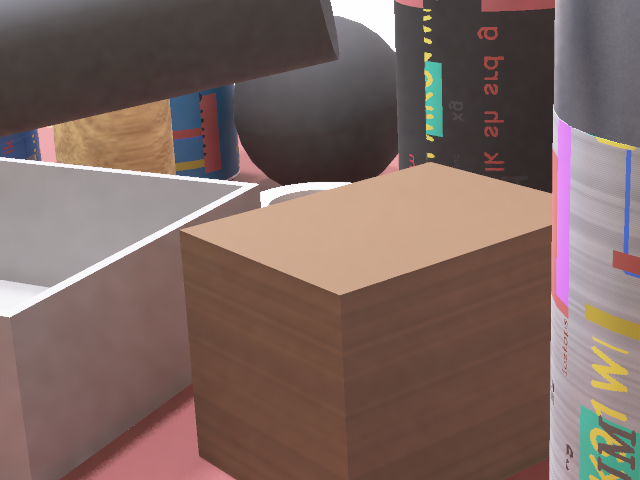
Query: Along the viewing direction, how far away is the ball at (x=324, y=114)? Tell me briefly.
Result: Close to 0.448 m.
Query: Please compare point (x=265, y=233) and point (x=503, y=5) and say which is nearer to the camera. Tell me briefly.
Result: Going with point (x=265, y=233).
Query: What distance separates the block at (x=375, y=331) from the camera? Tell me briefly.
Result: Its depth is about 0.244 m.
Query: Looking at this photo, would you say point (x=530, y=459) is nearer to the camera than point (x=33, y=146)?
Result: yes
